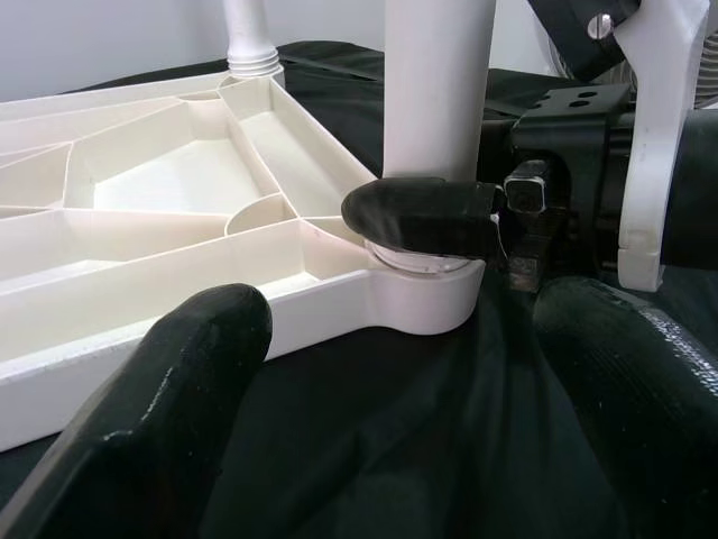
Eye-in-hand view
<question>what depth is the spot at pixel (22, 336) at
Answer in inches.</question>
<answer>about 6 in</answer>
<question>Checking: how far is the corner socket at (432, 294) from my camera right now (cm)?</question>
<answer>about 16 cm</answer>
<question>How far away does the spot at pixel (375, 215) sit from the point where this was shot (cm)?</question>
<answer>about 14 cm</answer>
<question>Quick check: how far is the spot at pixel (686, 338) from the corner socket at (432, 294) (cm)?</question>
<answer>about 10 cm</answer>
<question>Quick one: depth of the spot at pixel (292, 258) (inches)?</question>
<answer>about 8 in</answer>
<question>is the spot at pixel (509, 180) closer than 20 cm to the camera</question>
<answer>yes</answer>
